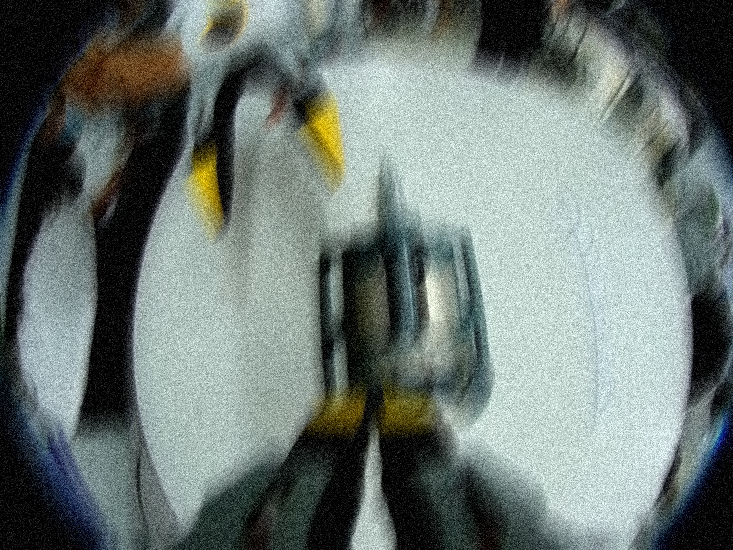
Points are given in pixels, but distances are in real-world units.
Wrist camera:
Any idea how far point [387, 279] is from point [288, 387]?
Roughly 0.124 m in a straight line.

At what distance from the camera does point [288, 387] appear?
Roughly 0.184 m.

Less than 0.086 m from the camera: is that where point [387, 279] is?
no

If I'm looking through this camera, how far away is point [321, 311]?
About 0.200 m.

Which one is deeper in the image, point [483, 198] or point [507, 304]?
Farther: point [483, 198]

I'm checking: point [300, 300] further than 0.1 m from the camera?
yes

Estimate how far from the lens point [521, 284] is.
Close to 0.207 m.

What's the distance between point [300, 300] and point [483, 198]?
It comes to 0.217 m.

